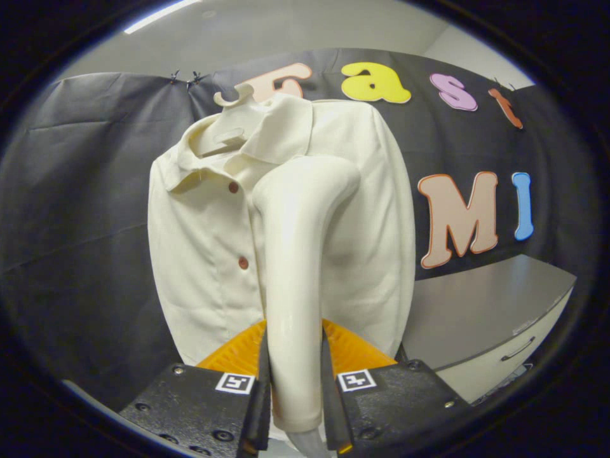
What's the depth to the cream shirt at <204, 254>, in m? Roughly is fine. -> 0.25 meters
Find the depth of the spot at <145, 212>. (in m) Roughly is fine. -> 0.42 meters
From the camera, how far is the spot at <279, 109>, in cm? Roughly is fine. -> 22 centimeters
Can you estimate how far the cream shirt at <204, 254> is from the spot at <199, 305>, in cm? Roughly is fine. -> 8 centimeters
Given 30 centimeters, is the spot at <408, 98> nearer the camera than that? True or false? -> False
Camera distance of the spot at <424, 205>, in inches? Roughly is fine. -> 21 inches
